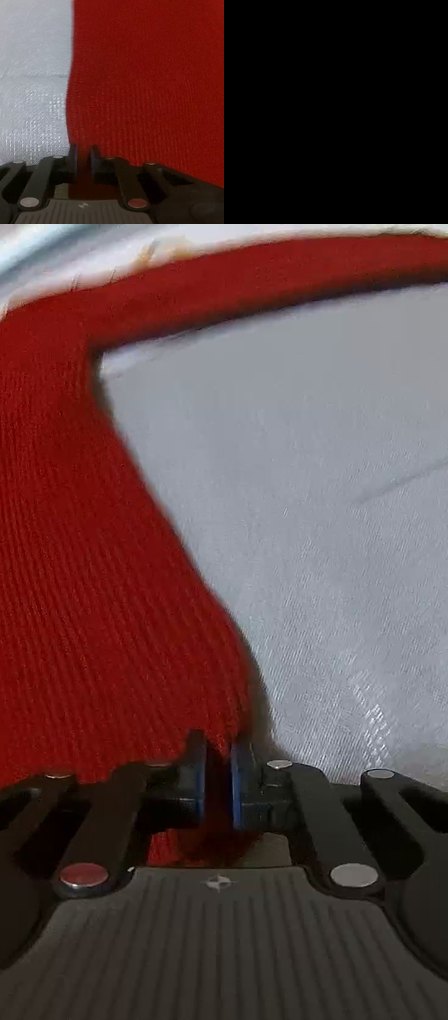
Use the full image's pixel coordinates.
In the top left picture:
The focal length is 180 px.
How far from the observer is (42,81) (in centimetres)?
18.0

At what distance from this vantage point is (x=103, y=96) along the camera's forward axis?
6.87 inches

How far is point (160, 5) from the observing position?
0.733 ft

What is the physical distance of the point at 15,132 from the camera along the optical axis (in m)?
0.163

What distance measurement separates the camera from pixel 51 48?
0.190 metres

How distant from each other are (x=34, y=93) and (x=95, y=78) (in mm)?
65

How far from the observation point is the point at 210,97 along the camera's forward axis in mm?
201

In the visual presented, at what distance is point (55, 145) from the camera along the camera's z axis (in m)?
0.171

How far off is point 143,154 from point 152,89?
0.220 ft

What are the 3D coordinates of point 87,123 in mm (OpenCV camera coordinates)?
(-22, 11, 166)

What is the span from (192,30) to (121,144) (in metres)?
0.189

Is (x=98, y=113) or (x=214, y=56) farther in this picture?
(x=214, y=56)

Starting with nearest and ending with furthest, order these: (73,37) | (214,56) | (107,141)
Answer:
(107,141) → (73,37) → (214,56)

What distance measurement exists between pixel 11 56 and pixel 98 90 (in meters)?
0.107

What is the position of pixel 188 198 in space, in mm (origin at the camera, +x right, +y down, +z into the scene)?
(32, 34, 64)

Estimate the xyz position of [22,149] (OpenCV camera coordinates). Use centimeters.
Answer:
(-8.7, 3.7, 16.1)

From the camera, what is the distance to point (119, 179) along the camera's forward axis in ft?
0.263

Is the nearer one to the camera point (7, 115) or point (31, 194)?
point (31, 194)

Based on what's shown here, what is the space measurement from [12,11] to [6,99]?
122 mm

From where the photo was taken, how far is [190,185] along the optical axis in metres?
0.071

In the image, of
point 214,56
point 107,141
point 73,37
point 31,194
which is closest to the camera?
point 31,194

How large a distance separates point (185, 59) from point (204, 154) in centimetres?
11.2

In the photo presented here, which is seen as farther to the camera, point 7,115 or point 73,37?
point 73,37
